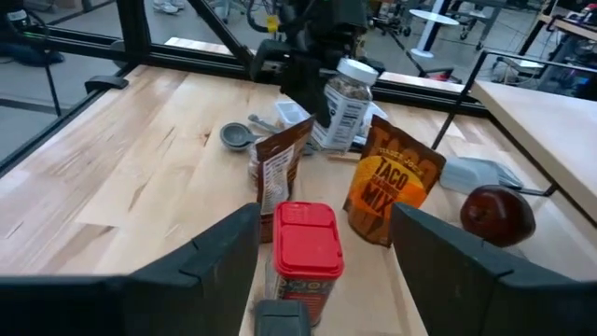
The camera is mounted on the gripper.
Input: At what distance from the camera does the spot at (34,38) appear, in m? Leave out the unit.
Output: 0.557
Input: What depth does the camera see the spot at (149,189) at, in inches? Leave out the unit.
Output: 13.2
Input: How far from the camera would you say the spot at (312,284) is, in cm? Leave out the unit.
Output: 20.2
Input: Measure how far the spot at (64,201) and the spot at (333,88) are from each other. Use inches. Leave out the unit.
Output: 12.0
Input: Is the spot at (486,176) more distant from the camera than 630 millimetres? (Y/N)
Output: N
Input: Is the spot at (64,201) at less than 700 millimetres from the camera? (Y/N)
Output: Y
